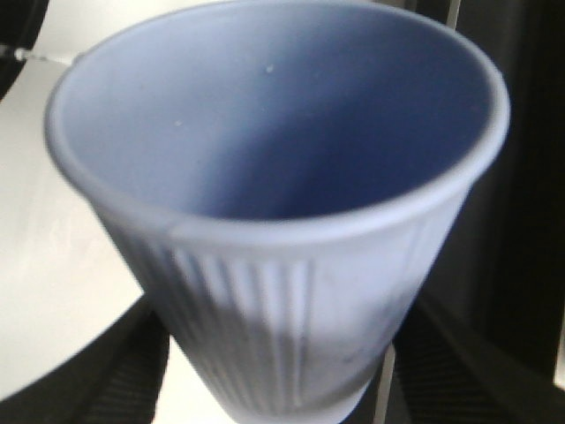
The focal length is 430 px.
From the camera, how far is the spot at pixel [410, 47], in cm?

Approximately 10.2 cm

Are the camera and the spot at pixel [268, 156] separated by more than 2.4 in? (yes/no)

Yes

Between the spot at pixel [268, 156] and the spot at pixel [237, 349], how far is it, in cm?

Approximately 6.5 cm

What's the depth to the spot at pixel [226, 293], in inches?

Approximately 2.7 in

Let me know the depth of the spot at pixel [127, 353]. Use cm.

Approximately 8.2 cm

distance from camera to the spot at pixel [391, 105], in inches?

Approximately 4.3 in

